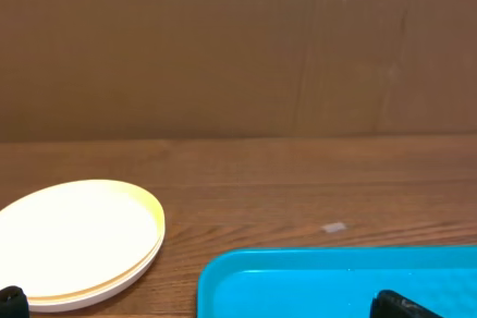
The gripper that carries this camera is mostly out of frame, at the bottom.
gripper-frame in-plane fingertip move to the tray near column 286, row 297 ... right 7.7 cm; down 15.7 cm
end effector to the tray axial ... 16.3 cm
